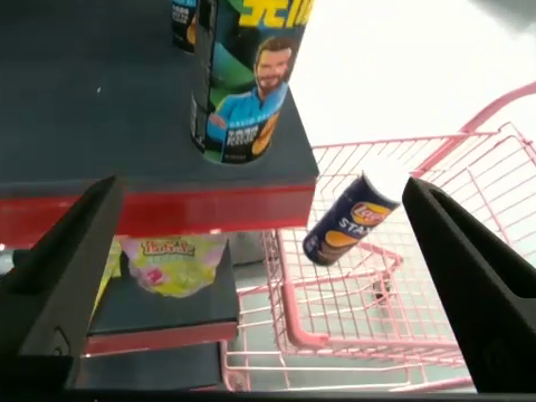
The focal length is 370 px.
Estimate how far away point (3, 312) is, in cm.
7.2
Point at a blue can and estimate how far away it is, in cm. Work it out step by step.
Position in the image: (348, 219)
Edge pixels: (339, 198), (370, 230)
Size in the image = √((370 - 339)² + (230 - 198)²) = 45 px
Actual size ≈ 6.2 cm
Depth = focal length × actual size / size in the image = 370 × 6.2 / 45 = 51.0 cm
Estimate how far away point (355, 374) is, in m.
1.082
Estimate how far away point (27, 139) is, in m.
0.274
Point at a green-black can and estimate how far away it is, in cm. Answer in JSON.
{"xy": [251, 77], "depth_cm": 20.9}
